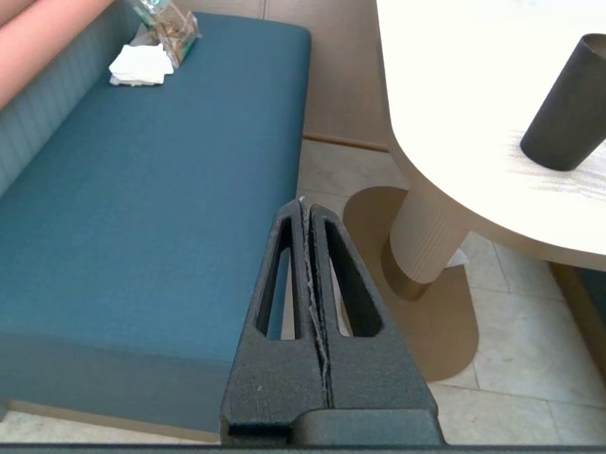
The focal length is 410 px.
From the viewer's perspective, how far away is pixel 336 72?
4.790ft

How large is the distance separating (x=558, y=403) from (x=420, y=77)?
3.223 ft

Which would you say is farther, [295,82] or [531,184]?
[295,82]

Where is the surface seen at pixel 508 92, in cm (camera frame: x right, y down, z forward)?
(26.4, -17.5, 56.0)

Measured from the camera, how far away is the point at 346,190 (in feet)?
4.802

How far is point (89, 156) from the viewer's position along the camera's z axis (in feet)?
2.431

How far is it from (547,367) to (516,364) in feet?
0.292

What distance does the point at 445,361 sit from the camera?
1.054 metres

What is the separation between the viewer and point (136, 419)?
72.8 centimetres

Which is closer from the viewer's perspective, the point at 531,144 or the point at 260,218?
the point at 531,144

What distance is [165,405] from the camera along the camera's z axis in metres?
0.651

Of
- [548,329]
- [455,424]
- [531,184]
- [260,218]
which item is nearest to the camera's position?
[531,184]

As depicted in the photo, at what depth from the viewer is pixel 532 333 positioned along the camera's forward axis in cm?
122.9

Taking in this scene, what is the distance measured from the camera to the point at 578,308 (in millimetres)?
1265

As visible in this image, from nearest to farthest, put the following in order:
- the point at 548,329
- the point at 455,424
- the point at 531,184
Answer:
1. the point at 531,184
2. the point at 455,424
3. the point at 548,329

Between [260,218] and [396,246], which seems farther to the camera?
[396,246]

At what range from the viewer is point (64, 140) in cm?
76.1

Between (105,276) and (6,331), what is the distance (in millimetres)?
140

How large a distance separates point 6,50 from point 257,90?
53.7 centimetres

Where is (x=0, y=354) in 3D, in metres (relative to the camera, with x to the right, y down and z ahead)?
(-0.439, 0.185, 0.549)

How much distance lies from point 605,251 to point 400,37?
414 millimetres

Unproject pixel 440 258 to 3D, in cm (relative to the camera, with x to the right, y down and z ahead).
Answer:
(33.8, 7.8, 105.3)

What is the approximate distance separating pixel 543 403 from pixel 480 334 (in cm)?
21.4
